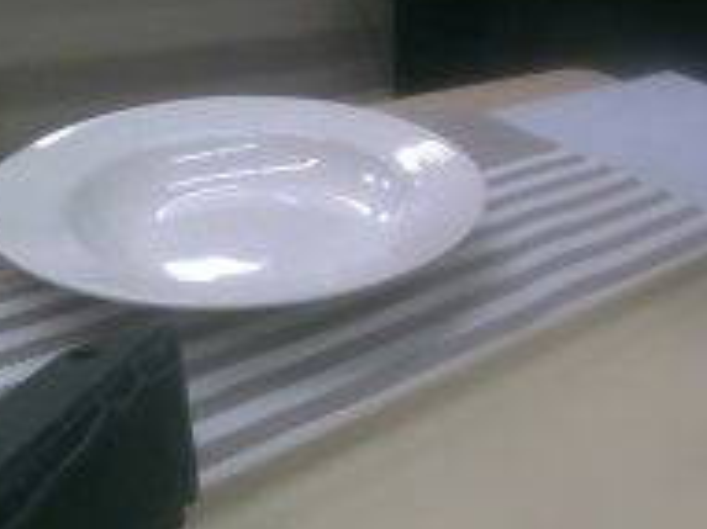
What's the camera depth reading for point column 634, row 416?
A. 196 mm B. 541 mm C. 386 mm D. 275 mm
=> D
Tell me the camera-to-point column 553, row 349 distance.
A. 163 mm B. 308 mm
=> B
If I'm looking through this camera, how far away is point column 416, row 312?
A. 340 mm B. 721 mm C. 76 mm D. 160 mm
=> A
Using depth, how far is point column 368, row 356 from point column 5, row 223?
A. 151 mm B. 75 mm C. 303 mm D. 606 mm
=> A
